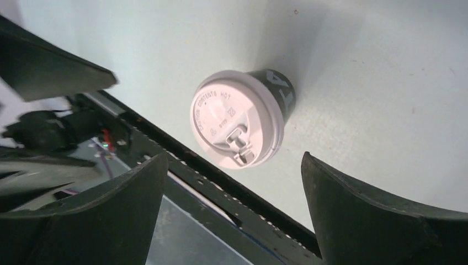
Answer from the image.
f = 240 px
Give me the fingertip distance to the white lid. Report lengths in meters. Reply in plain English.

The white lid is 0.057 m away.

